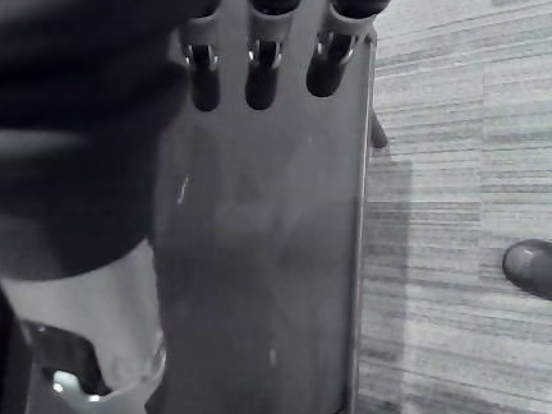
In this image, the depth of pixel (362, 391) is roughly 65.9 centimeters.
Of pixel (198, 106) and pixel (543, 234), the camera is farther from pixel (543, 234).
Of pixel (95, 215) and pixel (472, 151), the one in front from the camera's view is pixel (95, 215).
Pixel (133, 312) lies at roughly 7.1 centimeters from the camera.
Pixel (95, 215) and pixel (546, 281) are 65.2 centimeters apart.
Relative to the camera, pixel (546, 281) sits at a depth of 57.6 centimeters.
